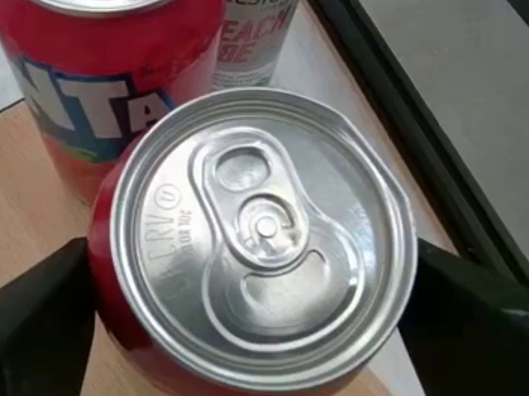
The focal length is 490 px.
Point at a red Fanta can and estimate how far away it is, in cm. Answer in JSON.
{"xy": [105, 0], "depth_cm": 11.4}
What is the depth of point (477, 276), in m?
0.09
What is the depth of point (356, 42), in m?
0.32
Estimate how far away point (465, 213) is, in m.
0.27
